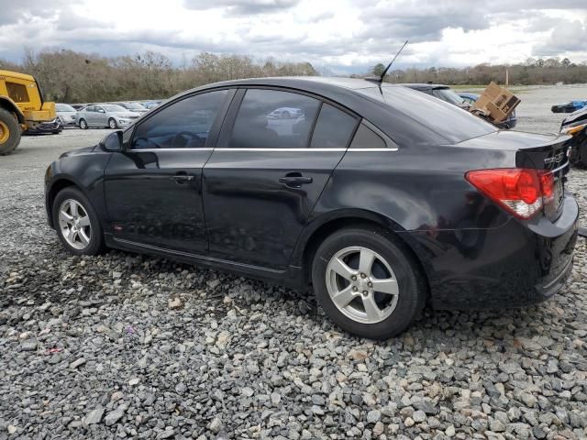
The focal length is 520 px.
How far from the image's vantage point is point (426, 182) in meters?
2.88

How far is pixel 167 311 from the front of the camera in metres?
3.75

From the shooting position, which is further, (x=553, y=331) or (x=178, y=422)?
(x=553, y=331)

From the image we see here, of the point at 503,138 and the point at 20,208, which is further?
the point at 20,208

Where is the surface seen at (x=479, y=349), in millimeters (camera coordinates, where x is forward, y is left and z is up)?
(3094, -1105, -772)

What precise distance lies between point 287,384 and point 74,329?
1.59 m

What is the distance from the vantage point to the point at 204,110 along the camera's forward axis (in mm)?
3920

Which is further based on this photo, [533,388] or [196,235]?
[196,235]

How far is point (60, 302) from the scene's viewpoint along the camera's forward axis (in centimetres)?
390

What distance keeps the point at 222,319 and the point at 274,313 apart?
1.20ft

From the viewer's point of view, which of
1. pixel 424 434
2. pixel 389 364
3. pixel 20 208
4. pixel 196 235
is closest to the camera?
pixel 424 434

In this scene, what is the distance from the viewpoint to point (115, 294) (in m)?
4.05

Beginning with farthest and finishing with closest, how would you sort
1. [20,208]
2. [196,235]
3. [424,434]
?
[20,208] > [196,235] > [424,434]

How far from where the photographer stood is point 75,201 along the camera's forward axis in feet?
15.5

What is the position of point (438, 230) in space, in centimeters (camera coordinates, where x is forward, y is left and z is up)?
(284, -79, -6)

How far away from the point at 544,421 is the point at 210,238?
7.79 feet

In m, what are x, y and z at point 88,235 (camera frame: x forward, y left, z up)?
(4.77, 1.88, -0.14)

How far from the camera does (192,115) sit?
399cm

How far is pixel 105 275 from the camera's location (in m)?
4.41

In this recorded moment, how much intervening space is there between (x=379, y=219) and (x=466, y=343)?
37.8 inches

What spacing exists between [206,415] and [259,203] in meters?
1.41

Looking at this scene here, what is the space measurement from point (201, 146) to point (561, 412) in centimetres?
280

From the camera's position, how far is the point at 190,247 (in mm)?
3936
